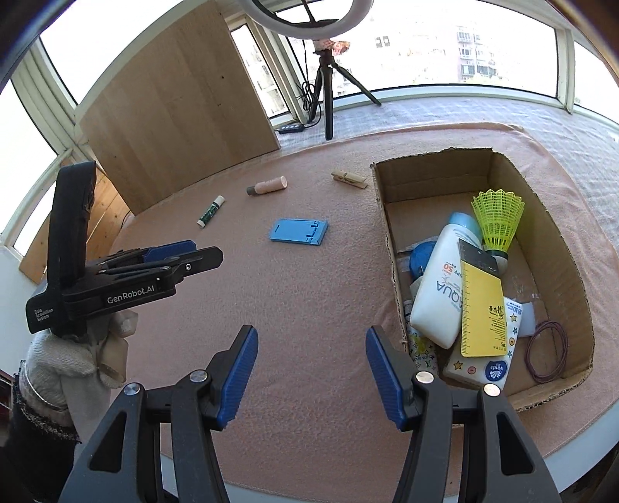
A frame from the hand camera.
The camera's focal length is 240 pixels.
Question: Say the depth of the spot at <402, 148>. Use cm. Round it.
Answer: The camera is 34 cm from the spot at <402, 148>.

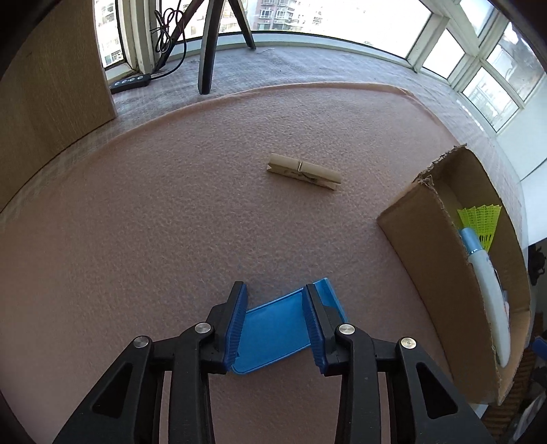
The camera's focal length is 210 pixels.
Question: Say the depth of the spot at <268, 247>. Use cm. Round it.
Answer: The camera is 14 cm from the spot at <268, 247>.

